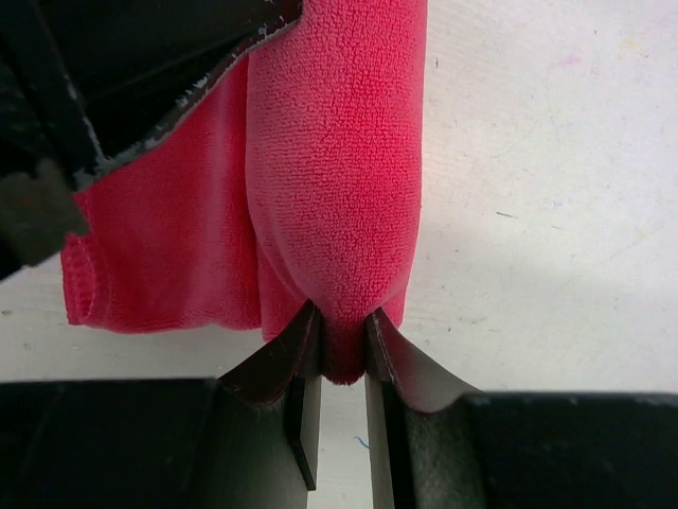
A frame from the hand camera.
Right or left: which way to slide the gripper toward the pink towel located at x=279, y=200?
left
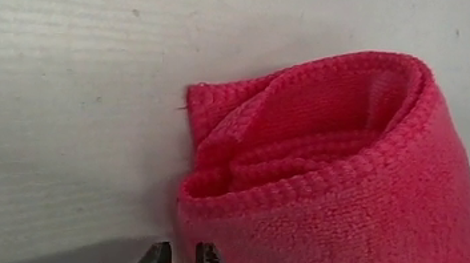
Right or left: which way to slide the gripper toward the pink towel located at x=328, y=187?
right
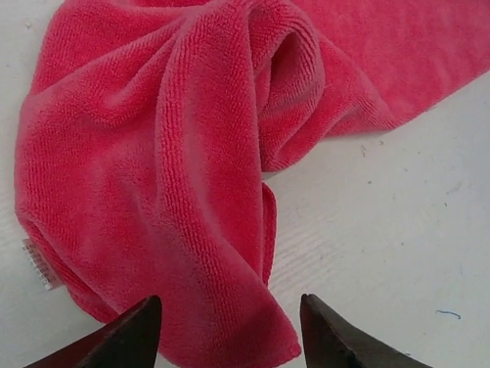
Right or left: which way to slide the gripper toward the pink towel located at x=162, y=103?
left
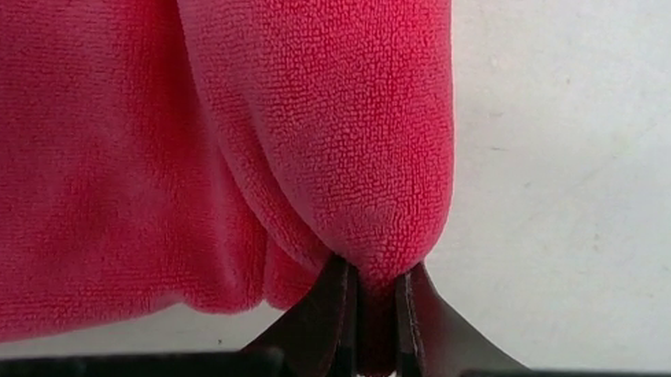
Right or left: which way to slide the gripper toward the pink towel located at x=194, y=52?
left
